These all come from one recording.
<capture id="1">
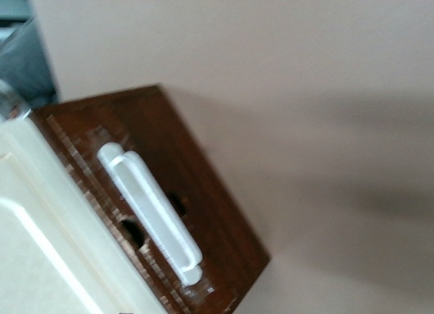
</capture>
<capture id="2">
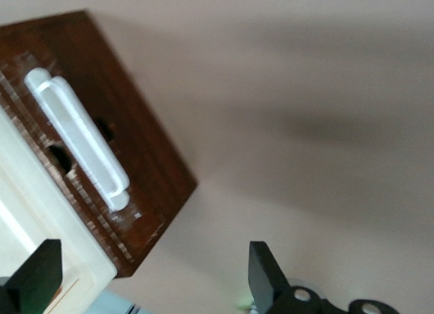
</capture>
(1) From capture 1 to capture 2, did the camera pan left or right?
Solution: right
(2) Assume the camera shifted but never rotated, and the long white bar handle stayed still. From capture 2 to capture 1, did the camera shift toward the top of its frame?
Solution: yes
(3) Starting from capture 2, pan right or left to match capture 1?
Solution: left
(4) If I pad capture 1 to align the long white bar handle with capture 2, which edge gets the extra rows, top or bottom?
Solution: bottom
